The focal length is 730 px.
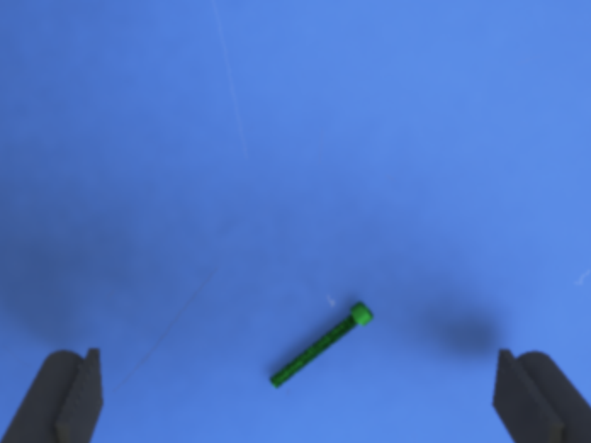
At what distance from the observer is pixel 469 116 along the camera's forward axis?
138mm

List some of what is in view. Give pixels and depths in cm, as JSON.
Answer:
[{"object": "bolt", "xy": [323, 343], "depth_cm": 14.8}]

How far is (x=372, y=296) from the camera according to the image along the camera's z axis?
0.149 metres

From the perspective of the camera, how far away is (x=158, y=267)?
0.145 meters

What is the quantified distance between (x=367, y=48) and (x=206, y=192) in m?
0.040

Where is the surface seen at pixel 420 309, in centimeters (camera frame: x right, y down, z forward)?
(2.5, 1.8, 15.0)

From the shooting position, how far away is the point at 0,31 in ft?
0.425

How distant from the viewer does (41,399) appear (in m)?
0.117

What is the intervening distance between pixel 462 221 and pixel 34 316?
89mm

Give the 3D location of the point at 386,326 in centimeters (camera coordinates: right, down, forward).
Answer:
(1.9, 2.2, 15.1)

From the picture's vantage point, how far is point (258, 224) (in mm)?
143

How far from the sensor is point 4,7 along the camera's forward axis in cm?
12.8

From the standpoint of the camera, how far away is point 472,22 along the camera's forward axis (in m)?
0.133
